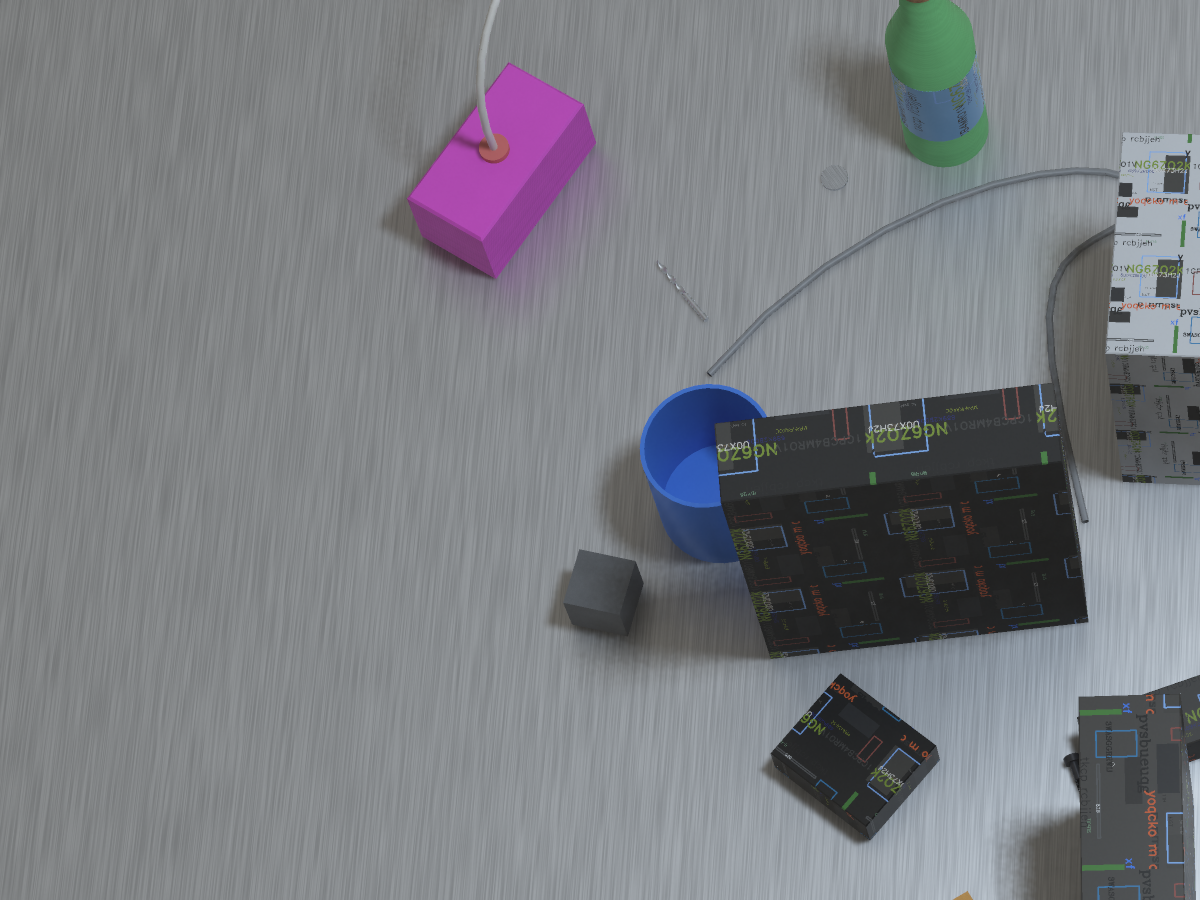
Estimate depth: the box at (904, 520). Roughly is fine. Spell it out. -> three hundred thirty-one centimetres
From the camera, how far is the spot at (1176, 645)? Roughly is fine. Spell it out. -> three hundred forty-seven centimetres
What's the distance to the spot at (432, 682) from the camera position? Roughly is fine. Spell it out. -> three hundred fifty-four centimetres
Quick one: depth of the spot at (618, 564)? Roughly is fine. Spell it out. -> three hundred fifty-one centimetres
Estimate how far from the lens the block at (603, 592) is. Roughly is fine. Spell it out. -> three hundred fifty centimetres
In the actual world, the box at (904, 520) is how far from the block at (603, 592)? Roughly is fine. Spell it out. -> twenty-eight centimetres
